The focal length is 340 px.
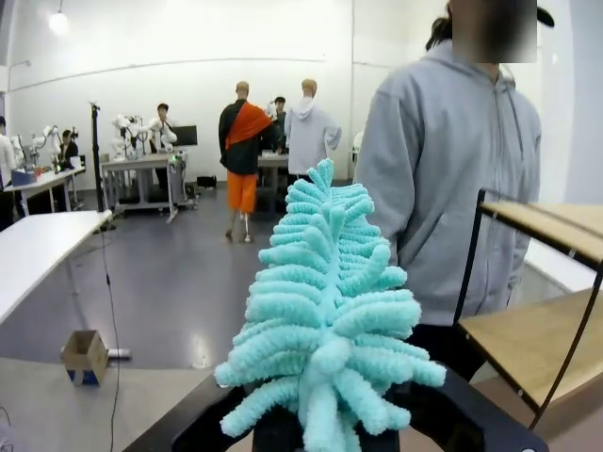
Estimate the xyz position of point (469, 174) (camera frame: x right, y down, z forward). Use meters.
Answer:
(0.321, -0.109, 0.597)

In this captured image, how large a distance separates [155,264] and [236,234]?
105.2 centimetres

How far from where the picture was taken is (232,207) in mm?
3714

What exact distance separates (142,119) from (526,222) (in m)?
6.039

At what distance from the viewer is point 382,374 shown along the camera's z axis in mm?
79

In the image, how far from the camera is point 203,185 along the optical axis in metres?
6.038

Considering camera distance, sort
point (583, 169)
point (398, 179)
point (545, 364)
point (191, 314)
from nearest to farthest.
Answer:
point (545, 364)
point (398, 179)
point (583, 169)
point (191, 314)

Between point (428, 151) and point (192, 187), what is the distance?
538.7 cm

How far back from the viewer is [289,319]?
0.292 ft

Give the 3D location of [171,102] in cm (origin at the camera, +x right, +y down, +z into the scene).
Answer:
(-221.4, -218.2, 518.8)

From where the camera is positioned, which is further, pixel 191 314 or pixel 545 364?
pixel 191 314

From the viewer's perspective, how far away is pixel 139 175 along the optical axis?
4.510 metres

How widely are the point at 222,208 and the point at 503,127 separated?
463.9cm

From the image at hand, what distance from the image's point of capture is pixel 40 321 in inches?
77.64

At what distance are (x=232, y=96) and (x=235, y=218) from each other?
2.525 meters

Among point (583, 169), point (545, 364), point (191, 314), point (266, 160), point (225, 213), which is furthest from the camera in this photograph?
point (225, 213)

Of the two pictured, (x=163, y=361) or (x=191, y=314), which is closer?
(x=163, y=361)

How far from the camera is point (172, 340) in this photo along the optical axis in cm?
203.5

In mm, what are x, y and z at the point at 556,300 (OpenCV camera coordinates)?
(453, 124, 481)

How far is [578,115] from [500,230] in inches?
60.92

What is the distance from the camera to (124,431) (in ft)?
4.125

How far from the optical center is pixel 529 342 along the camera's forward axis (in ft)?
1.266

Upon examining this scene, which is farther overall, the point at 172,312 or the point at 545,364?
the point at 172,312
